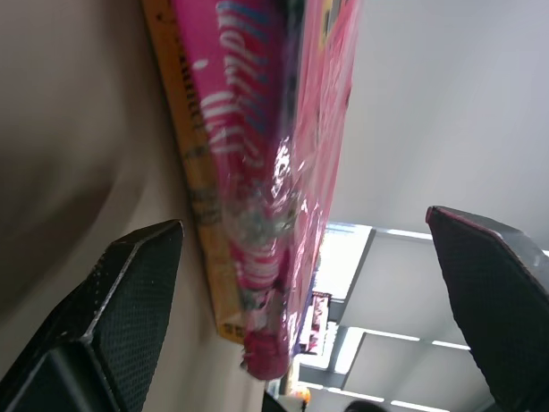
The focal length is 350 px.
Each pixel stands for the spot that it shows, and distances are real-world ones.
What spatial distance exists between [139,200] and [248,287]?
0.06m

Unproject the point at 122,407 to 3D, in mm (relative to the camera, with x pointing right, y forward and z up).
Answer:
(-28, 64, -37)

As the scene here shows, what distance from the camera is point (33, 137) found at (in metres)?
0.07

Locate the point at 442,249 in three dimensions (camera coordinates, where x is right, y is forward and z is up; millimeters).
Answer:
(45, 94, -12)

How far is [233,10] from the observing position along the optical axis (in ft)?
0.23

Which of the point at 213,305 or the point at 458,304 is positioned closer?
the point at 458,304

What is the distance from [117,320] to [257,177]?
4.8 cm

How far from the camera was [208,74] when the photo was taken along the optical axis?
0.08 meters

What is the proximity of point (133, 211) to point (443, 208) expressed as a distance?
0.291 feet

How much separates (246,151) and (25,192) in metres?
0.05

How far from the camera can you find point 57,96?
7.5 centimetres

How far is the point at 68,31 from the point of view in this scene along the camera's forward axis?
0.07 metres

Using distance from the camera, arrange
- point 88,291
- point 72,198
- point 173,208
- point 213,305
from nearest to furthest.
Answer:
1. point 88,291
2. point 72,198
3. point 173,208
4. point 213,305

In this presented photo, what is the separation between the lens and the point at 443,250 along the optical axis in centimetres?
9.3

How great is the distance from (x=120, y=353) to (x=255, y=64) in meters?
0.06

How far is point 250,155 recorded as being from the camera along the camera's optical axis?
0.294 feet

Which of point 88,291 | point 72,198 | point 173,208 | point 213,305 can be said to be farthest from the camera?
point 213,305

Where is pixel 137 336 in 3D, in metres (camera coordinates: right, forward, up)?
(-0.028, 0.070, -0.026)

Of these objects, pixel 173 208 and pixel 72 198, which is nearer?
pixel 72 198

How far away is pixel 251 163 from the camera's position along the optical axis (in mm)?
91

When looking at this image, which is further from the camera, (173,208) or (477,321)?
(173,208)

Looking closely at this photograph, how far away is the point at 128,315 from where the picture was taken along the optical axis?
67 mm

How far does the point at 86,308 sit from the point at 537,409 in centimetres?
8.1
